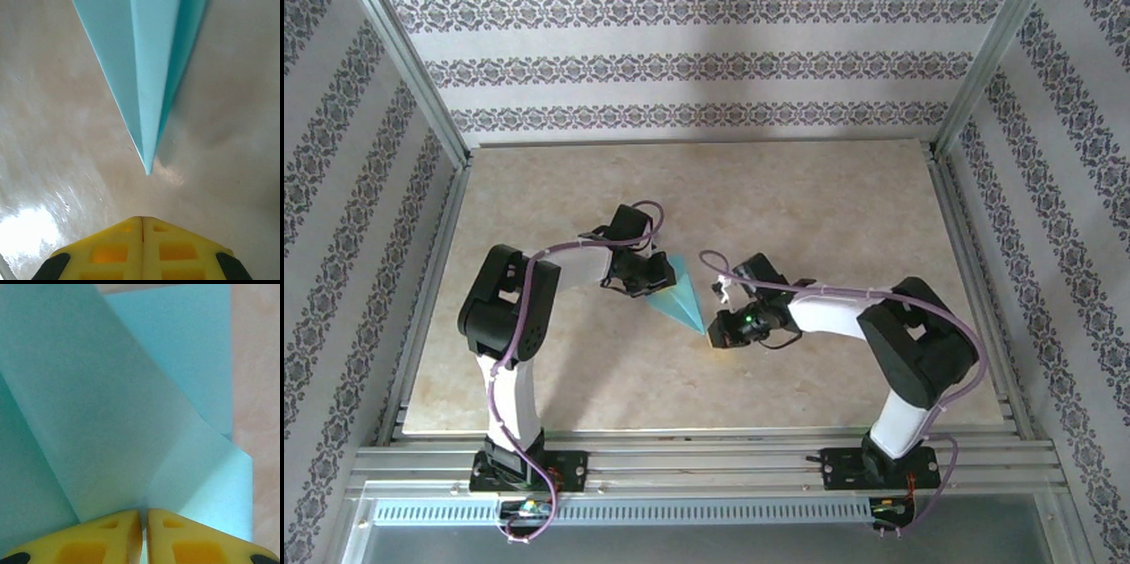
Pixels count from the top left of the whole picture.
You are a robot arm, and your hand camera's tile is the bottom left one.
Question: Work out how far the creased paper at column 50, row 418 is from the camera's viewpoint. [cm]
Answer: 6.7 cm

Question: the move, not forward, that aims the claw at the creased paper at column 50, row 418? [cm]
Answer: left 2.0 cm, then up 4.1 cm

